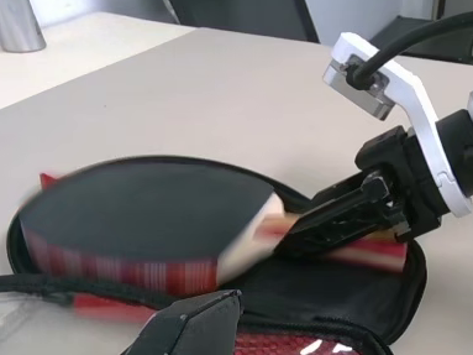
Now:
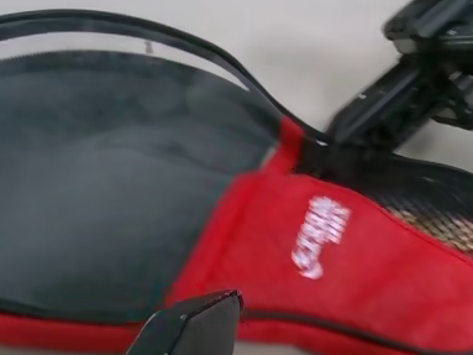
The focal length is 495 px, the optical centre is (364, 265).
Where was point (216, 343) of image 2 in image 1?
on the gripper
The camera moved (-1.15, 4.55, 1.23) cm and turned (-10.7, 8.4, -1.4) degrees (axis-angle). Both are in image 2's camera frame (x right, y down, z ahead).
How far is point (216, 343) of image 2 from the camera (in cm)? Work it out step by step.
Same point in image 1: it moves with the camera, so can't triangulate
Estimated depth ≈ 8.7 cm
